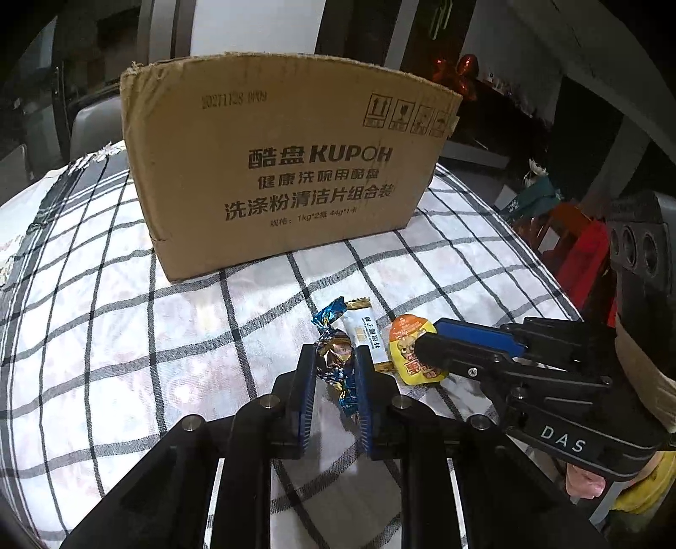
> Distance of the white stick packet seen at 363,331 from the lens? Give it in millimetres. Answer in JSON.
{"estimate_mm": 166}
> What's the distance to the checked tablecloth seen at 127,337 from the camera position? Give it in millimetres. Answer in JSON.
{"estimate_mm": 136}
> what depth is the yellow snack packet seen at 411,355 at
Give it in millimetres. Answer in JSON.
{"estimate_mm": 146}
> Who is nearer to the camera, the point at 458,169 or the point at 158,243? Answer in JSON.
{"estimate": "point at 158,243"}
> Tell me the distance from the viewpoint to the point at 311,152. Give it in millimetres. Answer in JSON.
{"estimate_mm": 141}
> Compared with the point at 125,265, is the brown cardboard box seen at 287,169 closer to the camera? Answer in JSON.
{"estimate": true}
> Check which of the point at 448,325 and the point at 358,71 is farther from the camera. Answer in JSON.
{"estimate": "point at 448,325"}
